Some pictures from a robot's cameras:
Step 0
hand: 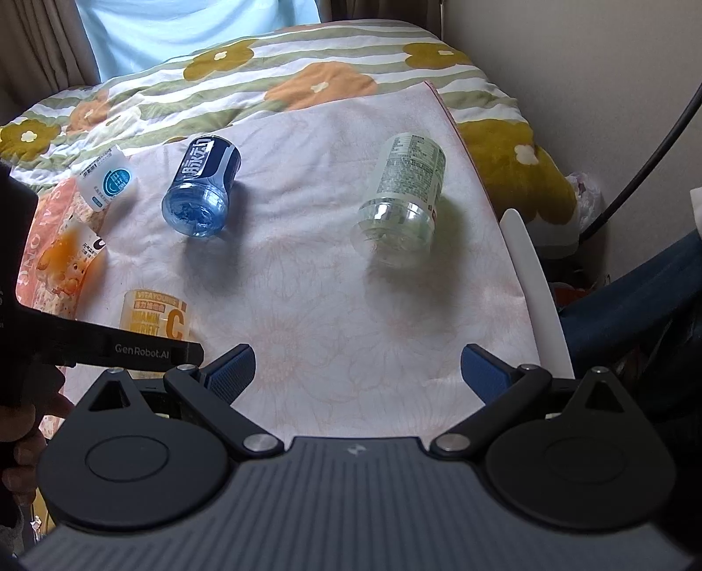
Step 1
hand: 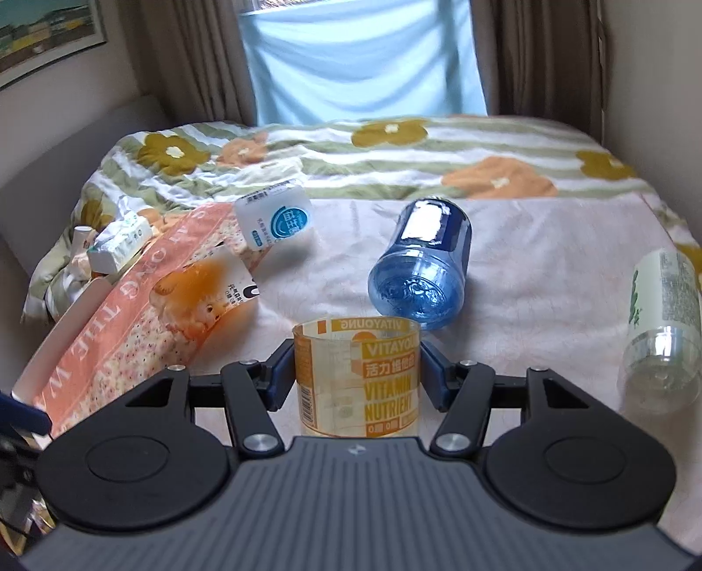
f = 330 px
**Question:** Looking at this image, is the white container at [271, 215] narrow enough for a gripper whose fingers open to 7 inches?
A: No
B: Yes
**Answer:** B

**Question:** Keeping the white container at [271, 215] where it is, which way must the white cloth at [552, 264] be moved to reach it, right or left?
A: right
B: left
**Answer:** B

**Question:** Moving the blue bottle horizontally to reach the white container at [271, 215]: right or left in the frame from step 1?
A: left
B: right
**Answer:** A

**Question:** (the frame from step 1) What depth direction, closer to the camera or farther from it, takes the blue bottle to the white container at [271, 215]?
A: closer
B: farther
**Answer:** B

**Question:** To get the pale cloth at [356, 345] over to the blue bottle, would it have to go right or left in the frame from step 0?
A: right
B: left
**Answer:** B

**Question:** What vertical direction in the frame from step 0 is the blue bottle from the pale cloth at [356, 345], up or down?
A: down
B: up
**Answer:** B

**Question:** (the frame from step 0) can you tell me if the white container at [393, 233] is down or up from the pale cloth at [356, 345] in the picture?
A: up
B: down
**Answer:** A

